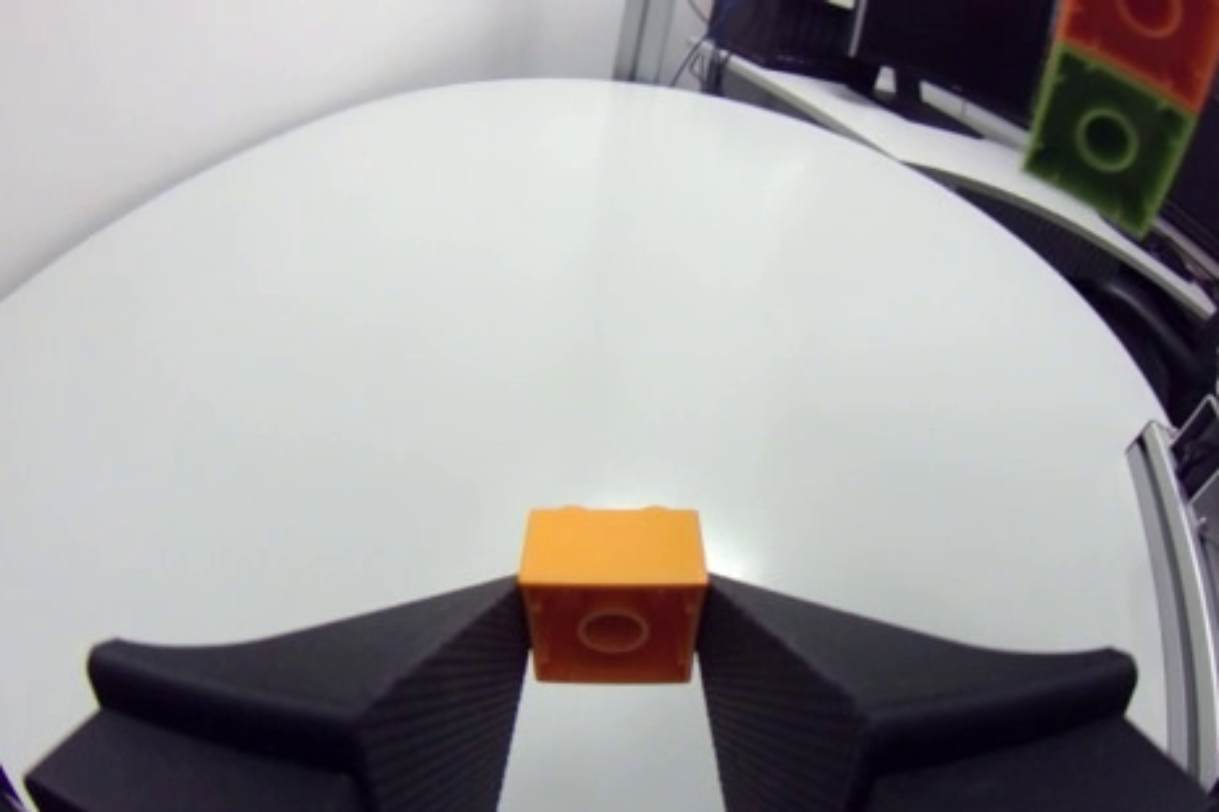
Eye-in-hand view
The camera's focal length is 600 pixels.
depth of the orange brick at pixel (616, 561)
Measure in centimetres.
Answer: Approx. 9.5 centimetres.
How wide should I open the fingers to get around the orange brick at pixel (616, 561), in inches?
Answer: Approx. 1.1 inches.
